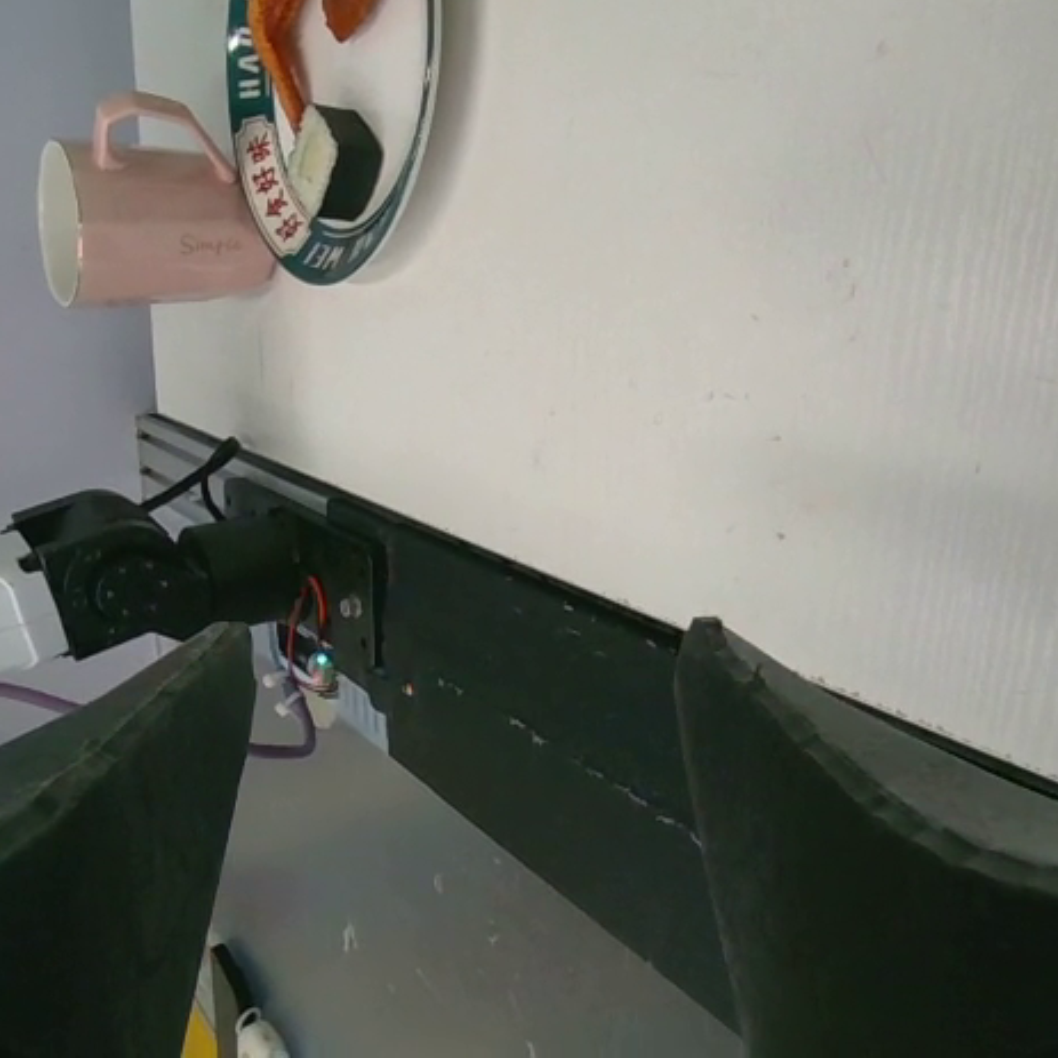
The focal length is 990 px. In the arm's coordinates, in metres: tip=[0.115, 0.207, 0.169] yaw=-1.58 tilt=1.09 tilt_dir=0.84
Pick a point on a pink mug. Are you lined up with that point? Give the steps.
Pink mug: pixel (147, 229)
Going straight down, the gripper lands at: (1009, 498)
Error right in the picture ≈ -0.392 m
Error up in the picture ≈ 0.072 m
Picture right, in the arm's axes = (cos(yaw), sin(yaw)) = (cos(-1.58), sin(-1.58)) = (-0.009, -1.000)
Picture up, in the arm's axes = (-sin(yaw), cos(yaw)) = (1.000, -0.009)
Move = error right · picture right + error up · picture up = -0.392 · (-0.009, -1.000) + 0.072 · (1.000, -0.009) = (0.076, 0.391) m
Goal = tip + move = (0.115, 0.207) + (0.076, 0.391) = (0.191, 0.598) m
Length of the move = √(0.076² + 0.391²) = 0.398 m
Lined up (within 0.02 m)? 0.398 ≥ 0.02, so no
